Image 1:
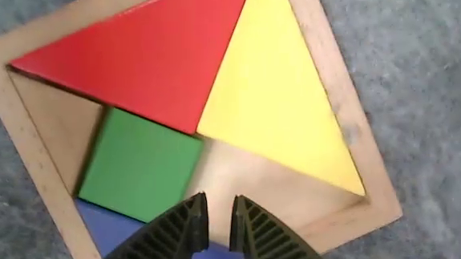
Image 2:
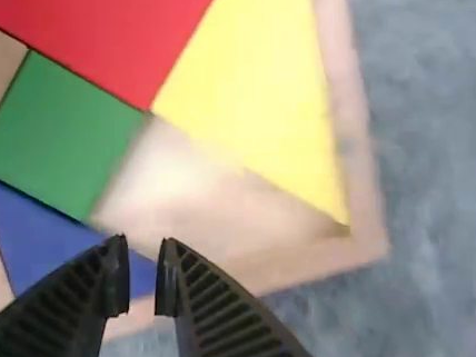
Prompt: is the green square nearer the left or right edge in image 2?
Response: left

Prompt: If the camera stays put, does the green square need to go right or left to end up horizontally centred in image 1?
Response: right

